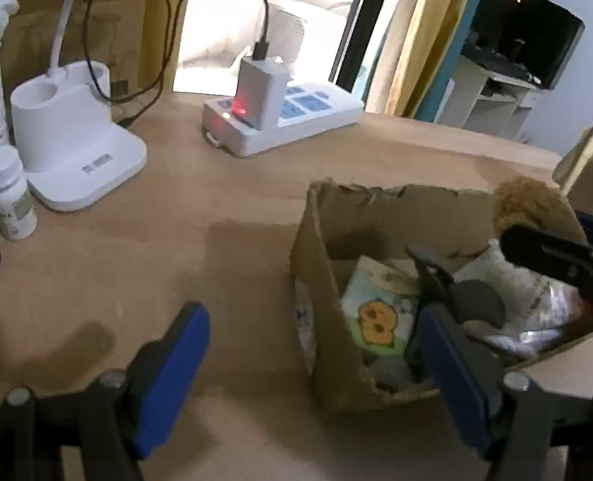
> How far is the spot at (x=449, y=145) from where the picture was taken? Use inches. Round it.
18 inches
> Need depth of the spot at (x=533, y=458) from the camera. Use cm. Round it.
5 centimeters
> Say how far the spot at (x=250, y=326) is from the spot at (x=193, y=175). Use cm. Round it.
15 centimeters
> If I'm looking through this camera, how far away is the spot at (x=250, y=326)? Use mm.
208 millimeters
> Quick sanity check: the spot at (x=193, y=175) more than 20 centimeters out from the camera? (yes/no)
yes
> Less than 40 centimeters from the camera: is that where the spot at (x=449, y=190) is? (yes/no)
yes
